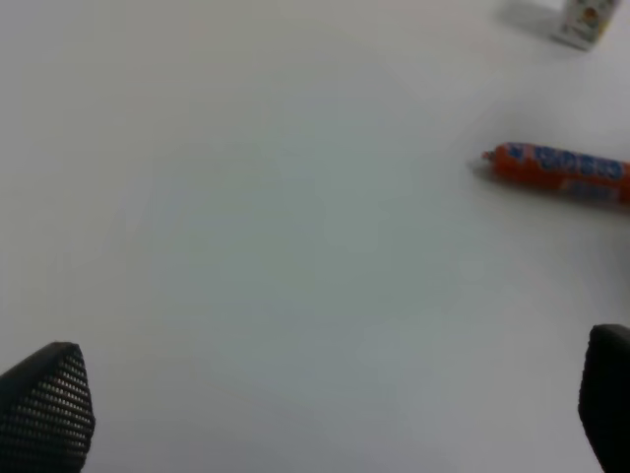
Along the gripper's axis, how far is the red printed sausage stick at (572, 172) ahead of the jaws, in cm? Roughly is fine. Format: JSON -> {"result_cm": 30}
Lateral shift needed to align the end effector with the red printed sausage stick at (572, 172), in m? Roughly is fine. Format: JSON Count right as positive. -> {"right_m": 0.18}
